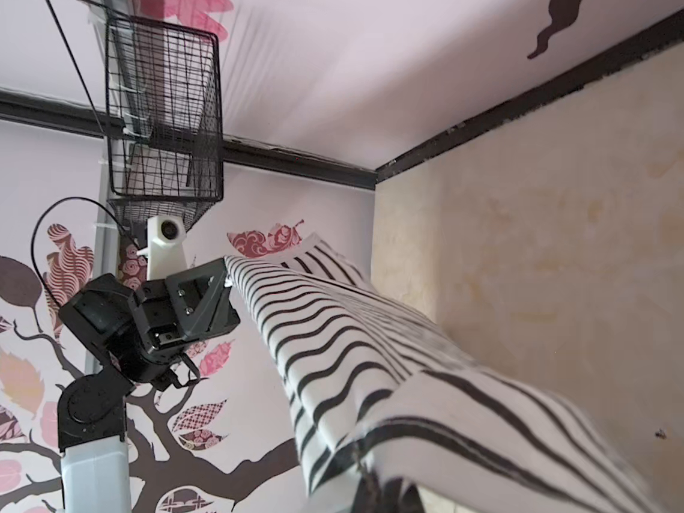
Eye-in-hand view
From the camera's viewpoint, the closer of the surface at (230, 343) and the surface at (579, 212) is the surface at (579, 212).
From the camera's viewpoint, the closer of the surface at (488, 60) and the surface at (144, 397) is the surface at (488, 60).
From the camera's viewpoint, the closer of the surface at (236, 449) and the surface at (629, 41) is the surface at (629, 41).
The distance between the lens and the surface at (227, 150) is seven hundred fifty-two millimetres.
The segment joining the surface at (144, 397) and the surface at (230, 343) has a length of one hundred fifty-one millimetres.
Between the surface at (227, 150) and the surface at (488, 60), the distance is four hundred eighty-one millimetres.
